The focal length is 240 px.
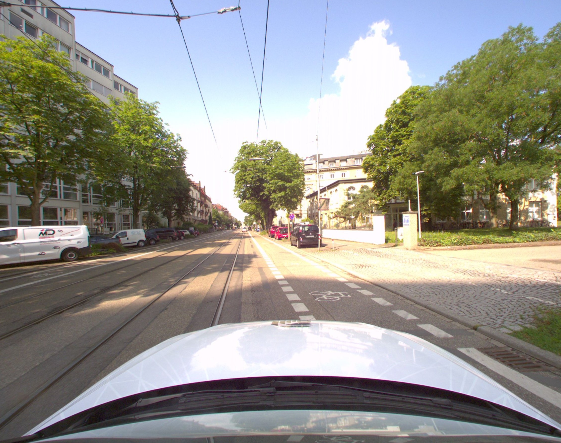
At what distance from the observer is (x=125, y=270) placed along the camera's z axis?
9.33 metres

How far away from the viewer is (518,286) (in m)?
5.42

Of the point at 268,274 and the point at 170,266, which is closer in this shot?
the point at 268,274

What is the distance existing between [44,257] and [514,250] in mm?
23232

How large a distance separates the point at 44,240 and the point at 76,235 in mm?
1268

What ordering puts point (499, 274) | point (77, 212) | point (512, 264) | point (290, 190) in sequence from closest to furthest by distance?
point (499, 274) → point (512, 264) → point (290, 190) → point (77, 212)

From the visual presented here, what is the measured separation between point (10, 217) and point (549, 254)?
39549mm

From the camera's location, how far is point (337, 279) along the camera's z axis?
23.8 ft

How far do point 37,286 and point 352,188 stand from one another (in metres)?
35.6

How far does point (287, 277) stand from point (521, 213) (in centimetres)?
3730

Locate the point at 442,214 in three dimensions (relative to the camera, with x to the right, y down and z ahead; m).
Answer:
(14.33, -0.61, 21.08)

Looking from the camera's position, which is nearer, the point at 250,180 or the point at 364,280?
the point at 364,280

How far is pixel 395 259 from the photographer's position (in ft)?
34.4

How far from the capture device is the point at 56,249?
1316cm

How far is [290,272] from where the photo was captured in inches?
327

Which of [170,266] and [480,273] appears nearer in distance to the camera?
[480,273]

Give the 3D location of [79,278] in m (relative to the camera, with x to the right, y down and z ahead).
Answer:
(-6.42, 1.82, 7.96)

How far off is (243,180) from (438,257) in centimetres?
3090

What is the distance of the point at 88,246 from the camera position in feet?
46.4

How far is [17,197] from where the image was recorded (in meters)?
23.5

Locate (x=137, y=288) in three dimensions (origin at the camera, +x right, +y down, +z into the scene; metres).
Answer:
(-3.76, 1.75, 6.52)

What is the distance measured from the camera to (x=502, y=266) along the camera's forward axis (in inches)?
300

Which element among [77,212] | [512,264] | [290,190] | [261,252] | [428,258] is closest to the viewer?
[512,264]
